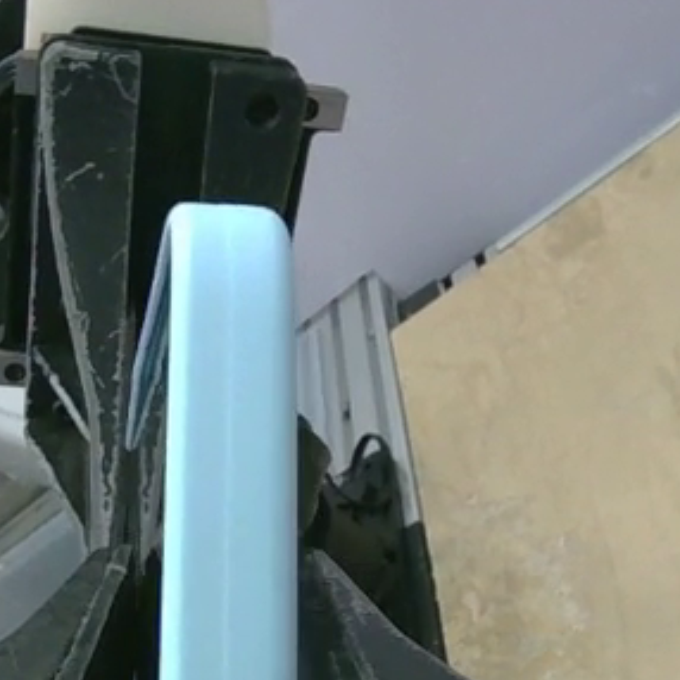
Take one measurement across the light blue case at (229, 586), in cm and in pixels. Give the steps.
Actual span ≈ 1.2 cm
Edge pixels: (163, 587), (296, 586)
Apparent span = √((296 − 163)² + (587 − 586)²) = 133 px
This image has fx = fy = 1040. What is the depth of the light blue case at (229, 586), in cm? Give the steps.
Distance from the camera = focal length × actual span ÷ apparent span = 1040 × 1.2 ÷ 133 = 9.4 cm
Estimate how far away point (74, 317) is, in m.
0.226
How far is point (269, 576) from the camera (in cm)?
9.0
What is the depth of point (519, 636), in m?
0.517
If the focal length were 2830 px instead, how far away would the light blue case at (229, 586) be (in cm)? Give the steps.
Distance from the camera = focal length × actual span ÷ apparent span = 2830 × 1.2 ÷ 133 = 25.5 cm
